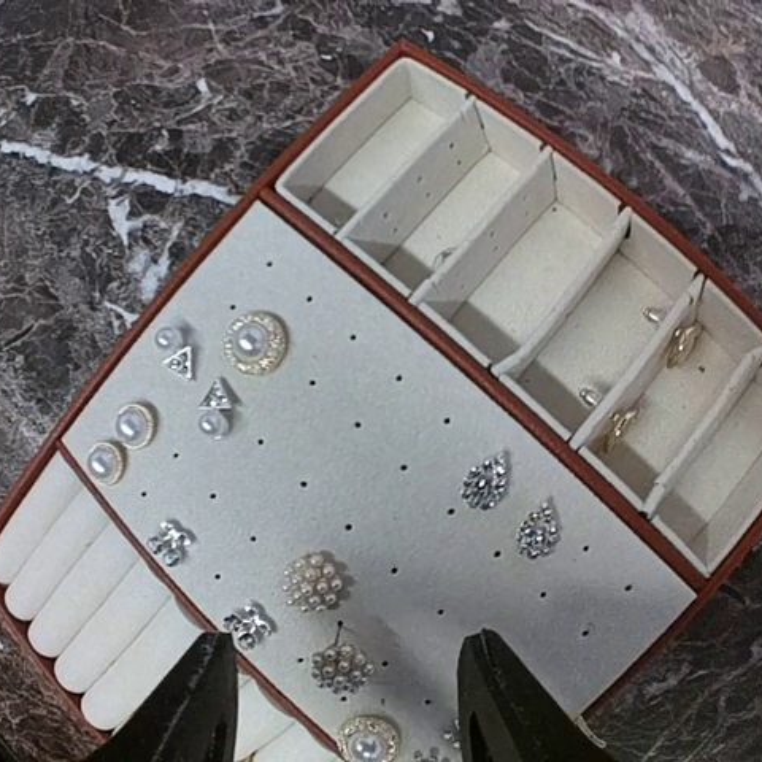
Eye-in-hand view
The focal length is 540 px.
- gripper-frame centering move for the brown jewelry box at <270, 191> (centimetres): 2.0 left, 7.4 up
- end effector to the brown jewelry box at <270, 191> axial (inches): 3.2
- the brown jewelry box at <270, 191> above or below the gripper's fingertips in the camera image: above
